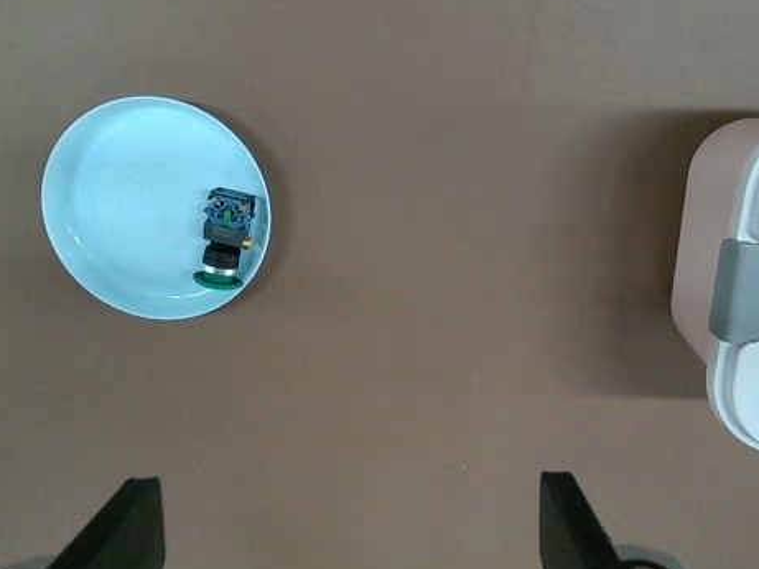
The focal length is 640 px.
side offset from the gripper to the small blue switch @ x=228, y=239 ... 12 centimeters to the left
distance from camera to the small blue switch @ x=228, y=239 ... 51 centimeters
end effector approach distance the blue plate @ x=129, y=212 ... 37 centimeters
pre-approach TCP alignment for the blue plate @ x=129, y=212 ... 21 centimeters to the left; 6 centimeters up
